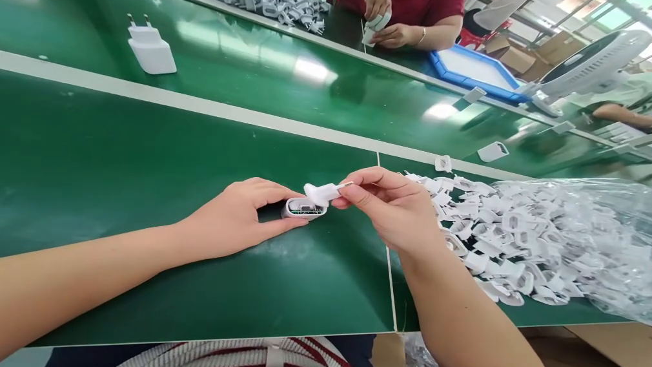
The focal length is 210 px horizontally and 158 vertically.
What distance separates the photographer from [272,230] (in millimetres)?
212

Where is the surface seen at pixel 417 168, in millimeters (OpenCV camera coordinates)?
(186, -38, 434)

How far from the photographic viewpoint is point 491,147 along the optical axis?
0.517m

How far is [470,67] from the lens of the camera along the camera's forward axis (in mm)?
821

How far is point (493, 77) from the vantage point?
0.865m

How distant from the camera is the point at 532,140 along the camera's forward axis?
1587 millimetres

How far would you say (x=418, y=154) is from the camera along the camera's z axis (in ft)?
1.445

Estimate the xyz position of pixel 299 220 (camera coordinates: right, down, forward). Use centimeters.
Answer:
(-3.2, 5.9, 23.8)

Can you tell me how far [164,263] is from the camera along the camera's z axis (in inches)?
6.50

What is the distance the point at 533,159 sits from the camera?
5.694 ft

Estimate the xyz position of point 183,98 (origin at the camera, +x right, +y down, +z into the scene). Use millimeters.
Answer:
(-211, -166, 305)

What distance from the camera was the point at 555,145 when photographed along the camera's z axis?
5.437ft
